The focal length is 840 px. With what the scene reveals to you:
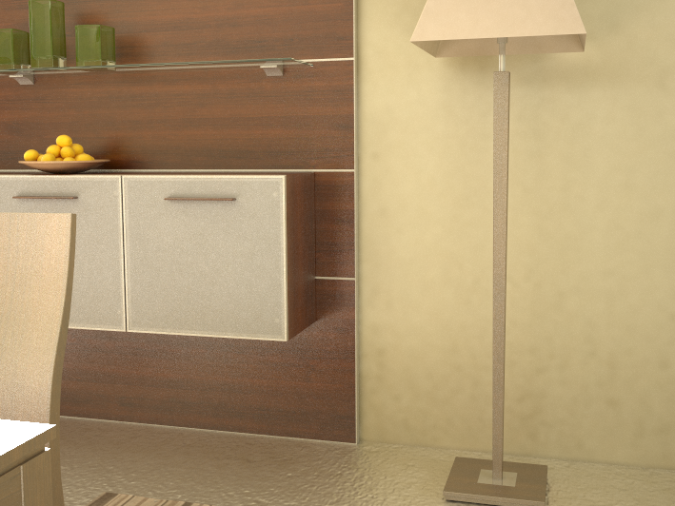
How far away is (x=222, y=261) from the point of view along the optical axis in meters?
2.92

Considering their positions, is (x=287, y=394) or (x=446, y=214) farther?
(x=287, y=394)

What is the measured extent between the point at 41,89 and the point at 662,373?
8.57 ft

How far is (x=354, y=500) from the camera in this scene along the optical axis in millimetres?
2735

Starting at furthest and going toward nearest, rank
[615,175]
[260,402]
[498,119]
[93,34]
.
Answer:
[260,402], [93,34], [615,175], [498,119]

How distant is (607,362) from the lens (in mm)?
2995

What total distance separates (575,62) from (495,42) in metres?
0.28

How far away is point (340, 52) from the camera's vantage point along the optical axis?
10.1ft

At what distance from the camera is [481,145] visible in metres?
3.01

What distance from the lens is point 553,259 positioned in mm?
2999

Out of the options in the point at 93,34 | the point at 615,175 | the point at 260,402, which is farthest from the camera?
the point at 260,402

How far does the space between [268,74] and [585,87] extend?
1142mm

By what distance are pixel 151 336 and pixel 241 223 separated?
31.9 inches

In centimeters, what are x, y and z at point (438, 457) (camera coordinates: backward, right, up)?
(-311, 37, -74)

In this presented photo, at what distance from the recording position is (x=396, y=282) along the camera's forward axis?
316 centimetres

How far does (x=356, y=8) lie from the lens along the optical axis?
3.06 m

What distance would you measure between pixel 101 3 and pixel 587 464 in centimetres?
253

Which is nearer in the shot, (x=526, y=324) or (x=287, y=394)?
(x=526, y=324)

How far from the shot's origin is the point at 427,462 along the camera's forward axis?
306 cm

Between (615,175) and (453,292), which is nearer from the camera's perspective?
(615,175)

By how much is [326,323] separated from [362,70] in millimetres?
957

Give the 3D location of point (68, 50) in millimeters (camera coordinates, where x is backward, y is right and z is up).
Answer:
(-3356, -1087, 816)

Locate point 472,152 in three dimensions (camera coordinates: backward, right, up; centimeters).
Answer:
(-303, 48, 36)
